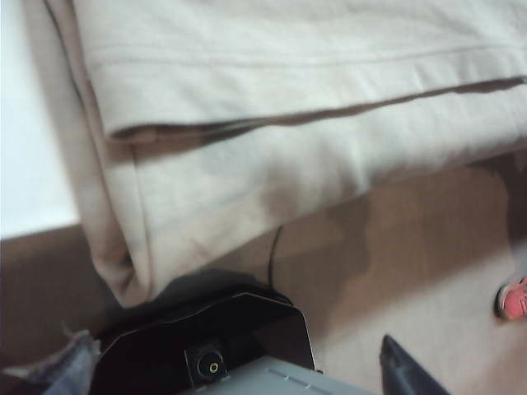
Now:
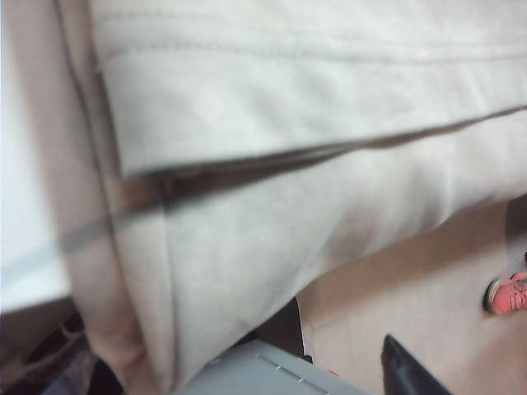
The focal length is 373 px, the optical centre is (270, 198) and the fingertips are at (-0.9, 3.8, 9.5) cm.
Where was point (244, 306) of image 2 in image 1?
[195, 230]
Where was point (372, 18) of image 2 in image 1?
[269, 39]
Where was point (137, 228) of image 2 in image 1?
[117, 172]
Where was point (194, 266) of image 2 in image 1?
[157, 198]
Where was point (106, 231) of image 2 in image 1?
[100, 178]
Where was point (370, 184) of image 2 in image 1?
[283, 150]
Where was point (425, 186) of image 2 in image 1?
[333, 154]
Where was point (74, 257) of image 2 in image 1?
[81, 195]
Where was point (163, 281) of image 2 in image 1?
[136, 206]
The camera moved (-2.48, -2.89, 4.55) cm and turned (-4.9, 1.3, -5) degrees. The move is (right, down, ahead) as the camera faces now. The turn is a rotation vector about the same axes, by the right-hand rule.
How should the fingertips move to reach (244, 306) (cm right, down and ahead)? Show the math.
Match in image 1: (195, 230)
Lens distortion: small
With the camera's turn undone = (195, 230) rotated by (4.9, -1.3, 5) degrees = (185, 191)
Shift in y = 191 - 306 = -115 px
Pixels from centre = 191 - 198 = -7 px
Depth = (focal length * move down - pixels from centre * move ahead) / shift = (373 * (-2.89) - (-7) * 4.55) / (-115) = (-1077.97 - (-31.85)) / (-115) = -1046.12 / (-115) = 9.1 cm
Right of the camera = (x - centre x) * depth / focal length = (244 - 270) * 9.1 / 373 = -0.6 cm
Down from the camera = (y - centre y) * depth / focal length = (306 - 198) * 9.1 / 373 = 2.6 cm
From the fingertips = (right, down, depth) - fingertips = (-0.6, 2.6, 9.1) - (-0.9, 3.8, 9.5) = (0.3, -1.2, -0.4) cm
Would closing now pinch that exact spot? maybe
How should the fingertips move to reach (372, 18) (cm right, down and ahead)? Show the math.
Match in image 1: (269, 39)
Lens distortion: small
With the camera's turn undone = (269, 39) rotated by (4.9, -1.3, 5) degrees = (276, 0)
Shift in x = 276 - 372 = -96 px
Pixels from centre = 276 - 270 = 6 px
Depth = (focal length * move right - pixels from centre * move ahead) / shift = (373 * (-2.48) - 6 * 4.55) / (-96) = (-925.04 - 27.3) / (-96) = -952.34 / (-96) = 9.9 cm
Right of the camera = (x - centre x) * depth / focal length = (372 - 270) * 9.9 / 373 = 2.7 cm
Down from the camera = (y - centre y) * depth / focal length = (18 - 198) * 9.9 / 373 = -4.8 cm
From the fingertips = (right, down, depth) - fingertips = (2.7, -4.8, 9.9) - (-0.9, 3.8, 9.5) = (3.6, -8.6, 0.4) cm
Would closing now pinch that exact spot? no
